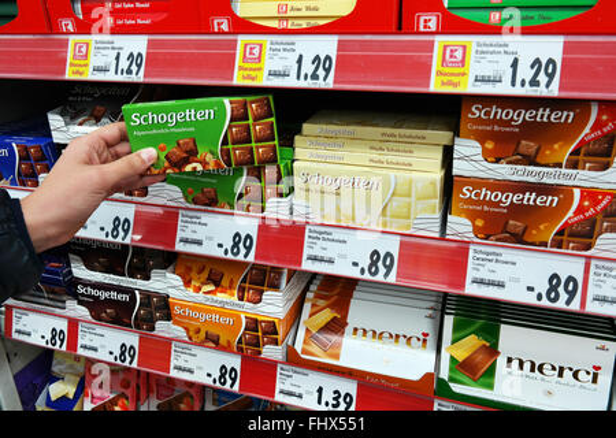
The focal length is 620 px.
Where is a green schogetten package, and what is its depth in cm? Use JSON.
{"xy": [206, 132], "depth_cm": 60.4}
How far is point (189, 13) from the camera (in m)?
0.596
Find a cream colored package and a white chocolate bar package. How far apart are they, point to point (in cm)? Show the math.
Cream colored package: pixel (382, 126), depth ≈ 61.8 cm
White chocolate bar package: pixel (368, 338), depth ≈ 70.6 cm
Offset across the image ≈ 22.8 cm
Depth offset = 70.6 − 61.8 = 8.8 cm
Total distance = √(offset across the image² + depth offset²) = √(22.8² + 8.8²) = 24.4 cm
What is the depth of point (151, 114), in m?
0.600
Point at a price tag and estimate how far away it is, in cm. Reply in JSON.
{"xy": [498, 65], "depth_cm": 52.6}
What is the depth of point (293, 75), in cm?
57.6
